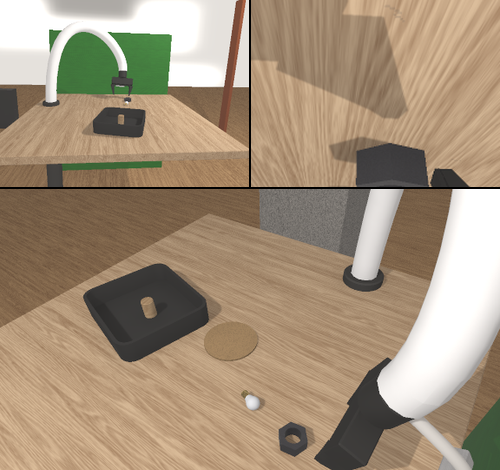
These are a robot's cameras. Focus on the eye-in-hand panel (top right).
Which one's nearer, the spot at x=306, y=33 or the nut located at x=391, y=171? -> the spot at x=306, y=33
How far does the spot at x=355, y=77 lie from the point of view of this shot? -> 11.3 cm
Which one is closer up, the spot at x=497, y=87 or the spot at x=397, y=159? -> the spot at x=497, y=87
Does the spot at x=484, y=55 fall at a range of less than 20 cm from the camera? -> yes
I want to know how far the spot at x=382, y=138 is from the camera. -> 15.9 cm
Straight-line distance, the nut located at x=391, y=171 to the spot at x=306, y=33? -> 9.2 cm
